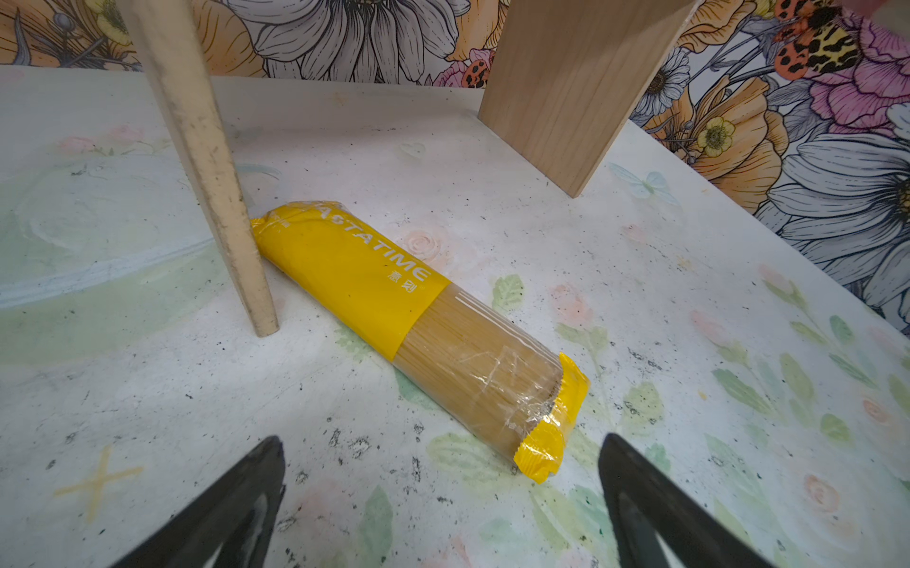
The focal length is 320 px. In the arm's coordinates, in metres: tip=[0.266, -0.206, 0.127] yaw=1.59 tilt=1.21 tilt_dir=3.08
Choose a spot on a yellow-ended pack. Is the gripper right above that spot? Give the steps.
Yellow-ended pack: at (513, 391)
Going straight down, the gripper lands at: (395, 518)
Offset right in the picture ≈ 0.065 m
Offset up in the picture ≈ 0.059 m
Picture right, in the arm's axes = (cos(yaw), sin(yaw)) = (cos(1.59), sin(1.59)) = (-0.019, 1.000)
Picture up, in the arm's axes = (-sin(yaw), cos(yaw)) = (-1.000, -0.019)
Move = offset right * picture right + offset up * picture up = 0.065 * (-0.019, 1.000) + 0.059 * (-1.000, -0.019) = (-0.060, 0.064) m
Target = tip + move = (0.266, -0.206) + (-0.060, 0.064) = (0.206, -0.142) m
Length of the move = sqrt((-0.060)^2 + 0.064^2) = 0.088 m
Lined up (within 0.02 m)? 0.088 >= 0.02, so no
